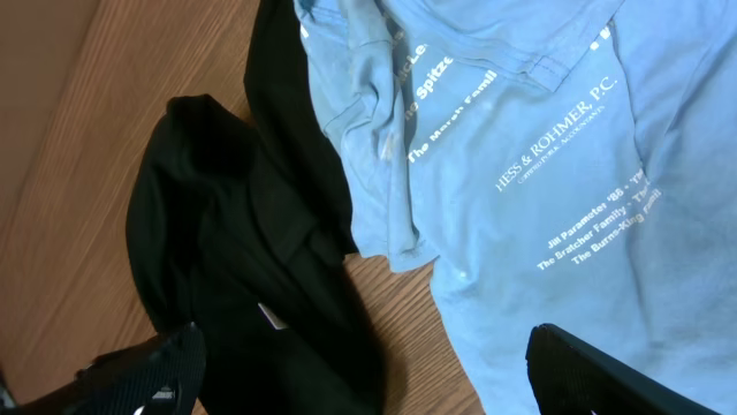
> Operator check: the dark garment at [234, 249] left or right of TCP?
Going by the photo, left.
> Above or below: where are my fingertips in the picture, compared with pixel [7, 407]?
In the picture, the fingertips are above pixel [7, 407].
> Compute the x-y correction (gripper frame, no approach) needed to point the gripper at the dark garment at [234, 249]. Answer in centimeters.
Move the gripper 12.2 centimeters left and 10.9 centimeters down.
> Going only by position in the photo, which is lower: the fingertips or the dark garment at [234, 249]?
In the photo, the fingertips appear lower than the dark garment at [234, 249].
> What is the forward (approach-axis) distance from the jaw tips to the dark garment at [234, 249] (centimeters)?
22.4 centimeters along the approach axis.
